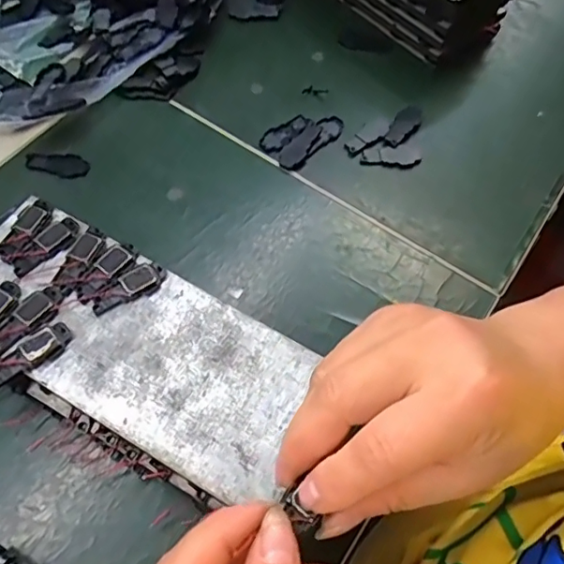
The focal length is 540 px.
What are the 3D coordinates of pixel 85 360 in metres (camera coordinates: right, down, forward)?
(-0.092, 0.037, 0.256)

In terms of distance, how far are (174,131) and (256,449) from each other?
0.221m

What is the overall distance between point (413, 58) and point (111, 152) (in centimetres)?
22.9

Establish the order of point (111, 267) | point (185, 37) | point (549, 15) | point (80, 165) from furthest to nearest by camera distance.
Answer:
point (549, 15) > point (185, 37) > point (80, 165) > point (111, 267)

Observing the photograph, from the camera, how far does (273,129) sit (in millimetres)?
364

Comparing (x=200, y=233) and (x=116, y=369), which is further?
(x=200, y=233)

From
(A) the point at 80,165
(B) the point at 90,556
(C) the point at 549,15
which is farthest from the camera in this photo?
(C) the point at 549,15

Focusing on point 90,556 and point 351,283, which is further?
point 351,283

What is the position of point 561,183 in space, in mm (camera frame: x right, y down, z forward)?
(181, -64, 353)

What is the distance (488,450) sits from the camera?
0.618 feet

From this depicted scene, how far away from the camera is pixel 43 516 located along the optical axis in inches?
9.77

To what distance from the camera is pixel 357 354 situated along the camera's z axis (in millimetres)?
206

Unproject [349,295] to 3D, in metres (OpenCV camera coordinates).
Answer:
(0.039, 0.008, 0.310)

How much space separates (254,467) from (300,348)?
0.059 meters

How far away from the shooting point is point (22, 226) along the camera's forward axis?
0.287 meters

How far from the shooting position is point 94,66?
14.87 inches

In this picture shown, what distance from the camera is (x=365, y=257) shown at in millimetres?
320

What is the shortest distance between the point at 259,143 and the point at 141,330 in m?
0.158

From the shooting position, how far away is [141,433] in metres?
0.241

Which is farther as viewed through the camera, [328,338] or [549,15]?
[549,15]

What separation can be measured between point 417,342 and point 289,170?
0.616ft

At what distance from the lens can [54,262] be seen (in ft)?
0.917

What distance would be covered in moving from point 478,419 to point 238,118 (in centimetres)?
26.6
